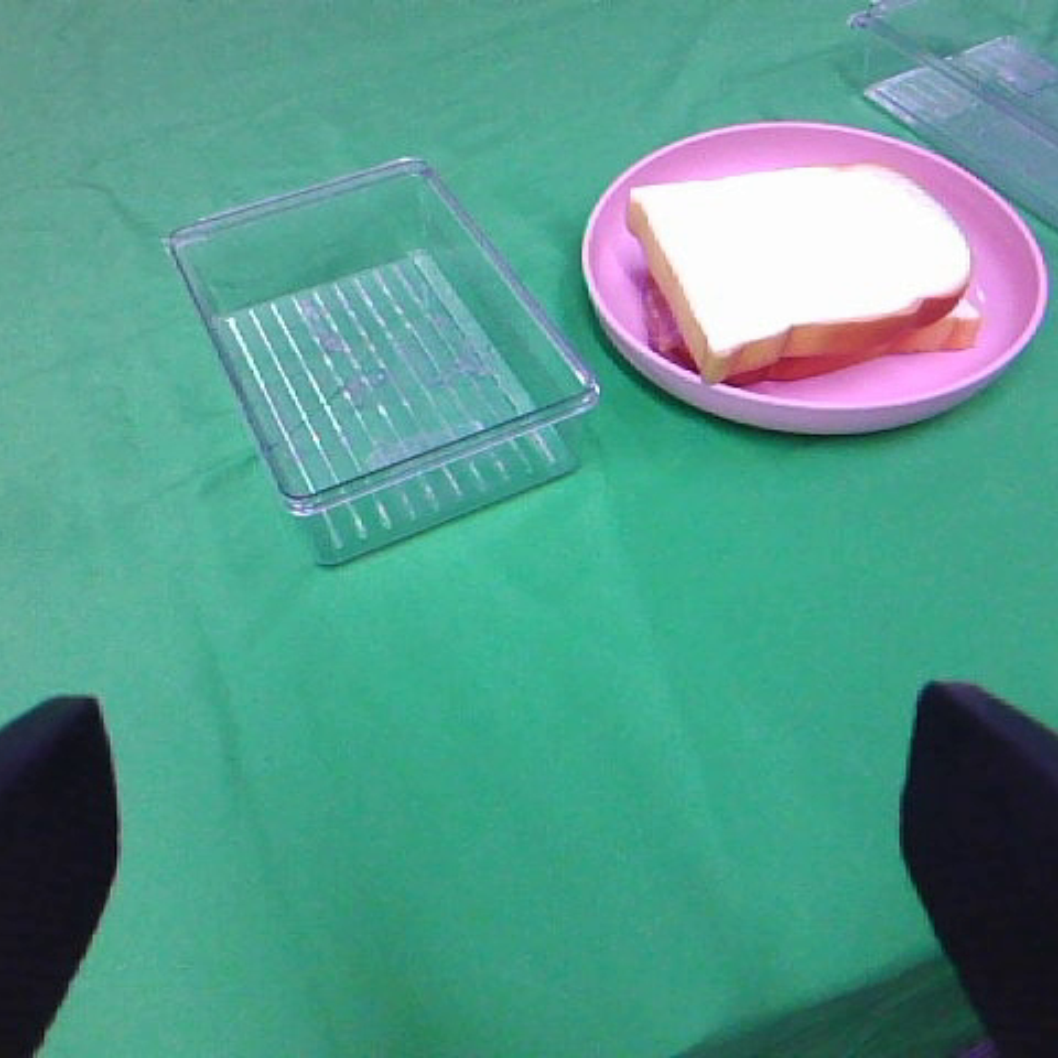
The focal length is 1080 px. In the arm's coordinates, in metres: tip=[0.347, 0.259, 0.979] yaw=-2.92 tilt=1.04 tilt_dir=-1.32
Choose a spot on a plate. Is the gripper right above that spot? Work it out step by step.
Plate: at (891, 391)
Spot straight below the gripper: below the image
Error right in the image ≈ 0.166 m
Error up in the image ≈ 0.285 m
Image right, in the arm's axes = (cos(yaw), sin(yaw)) = (cos(-2.92), sin(-2.92)) = (-0.976, -0.220)
Image up, in the arm's axes = (-sin(yaw), cos(yaw)) = (0.220, -0.976)
Move = error right · image right + error up · image up = 0.166 · (-0.976, -0.220) + 0.285 · (0.220, -0.976) = (-0.099, -0.315) m
New position = tip + move = (0.347, 0.259) + (-0.099, -0.315) = (0.248, -0.056) m
Length of the move = √((-0.099)² + (-0.315)²) = 0.330 m
Lined up (within 0.02 m)? 0.330 ≥ 0.02, so no
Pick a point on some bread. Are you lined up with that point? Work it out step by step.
Bread: at (812, 258)
Spot straight below the gripper: below the image
Error right in the image ≈ 0.134 m
Error up in the image ≈ 0.338 m
Image right, in the arm's axes = (cos(yaw), sin(yaw)) = (cos(-2.92), sin(-2.92)) = (-0.976, -0.220)
Image up, in the arm's axes = (-sin(yaw), cos(yaw)) = (0.220, -0.976)
Move = error right · image right + error up · image up = 0.134 · (-0.976, -0.220) + 0.338 · (0.220, -0.976) = (-0.056, -0.359) m
New position = tip + move = (0.347, 0.259) + (-0.056, -0.359) = (0.291, -0.100) m
Length of the move = √((-0.056)² + (-0.359)²) = 0.363 m
Lined up (within 0.02 m)? 0.363 ≥ 0.02, so no
